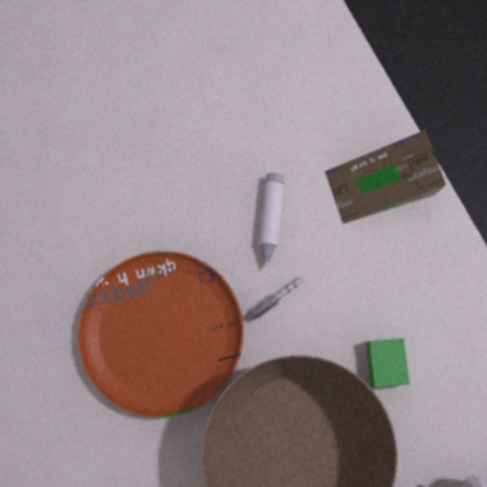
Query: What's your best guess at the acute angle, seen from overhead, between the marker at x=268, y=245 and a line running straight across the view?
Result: 84 deg
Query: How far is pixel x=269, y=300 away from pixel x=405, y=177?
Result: 16.3 centimetres
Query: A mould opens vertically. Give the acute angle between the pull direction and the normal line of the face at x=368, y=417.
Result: 69 deg
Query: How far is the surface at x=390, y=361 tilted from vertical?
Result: 90 deg
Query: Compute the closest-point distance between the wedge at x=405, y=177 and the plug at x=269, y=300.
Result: 6.3 centimetres
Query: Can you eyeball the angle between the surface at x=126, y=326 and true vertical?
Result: 90 deg
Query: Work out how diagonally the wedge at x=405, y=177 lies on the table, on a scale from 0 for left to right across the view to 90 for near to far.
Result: 17 deg
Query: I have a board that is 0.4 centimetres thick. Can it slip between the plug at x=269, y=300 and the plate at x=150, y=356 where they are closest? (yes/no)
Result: yes
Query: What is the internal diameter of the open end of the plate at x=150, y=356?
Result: 13.9 centimetres
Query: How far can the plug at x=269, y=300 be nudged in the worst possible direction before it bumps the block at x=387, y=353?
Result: 7.6 centimetres
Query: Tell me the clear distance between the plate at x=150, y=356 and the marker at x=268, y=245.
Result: 3.6 centimetres
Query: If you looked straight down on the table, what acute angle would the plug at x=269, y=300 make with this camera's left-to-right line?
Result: 36 deg
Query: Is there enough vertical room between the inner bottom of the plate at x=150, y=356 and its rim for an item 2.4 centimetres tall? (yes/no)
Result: no
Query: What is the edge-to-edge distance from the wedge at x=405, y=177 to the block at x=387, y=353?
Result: 10.8 centimetres
